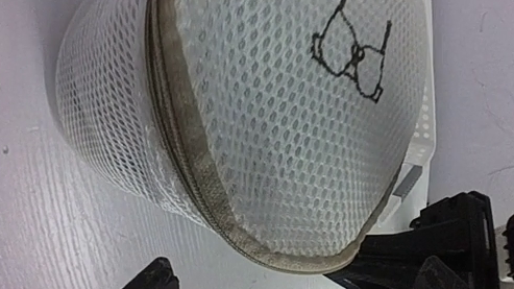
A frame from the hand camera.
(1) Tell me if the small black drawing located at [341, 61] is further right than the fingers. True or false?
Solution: true
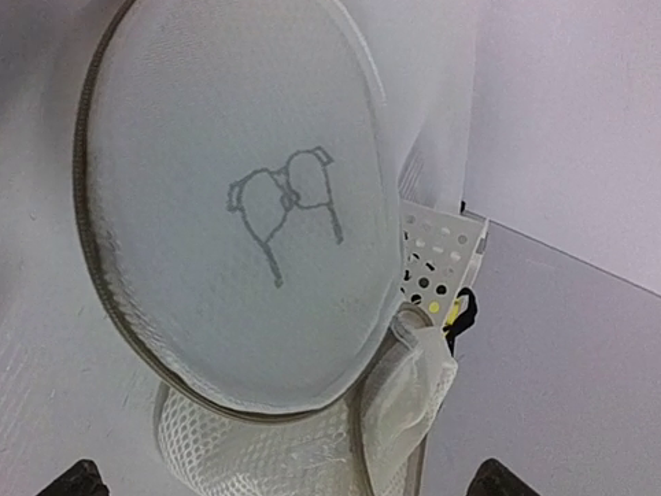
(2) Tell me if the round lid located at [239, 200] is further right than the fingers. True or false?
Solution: false
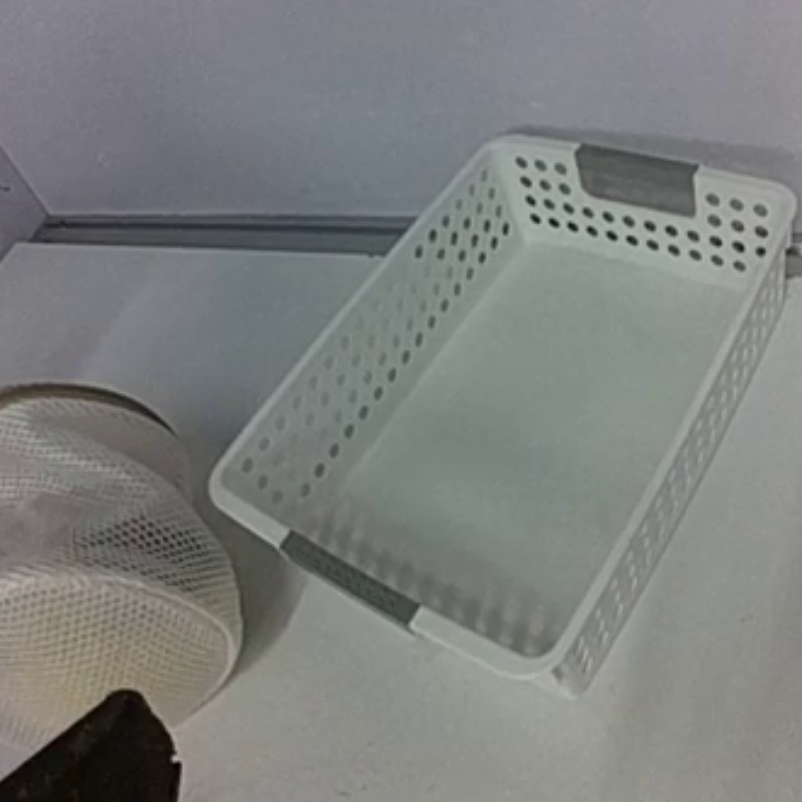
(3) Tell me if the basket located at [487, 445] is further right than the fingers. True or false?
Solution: false
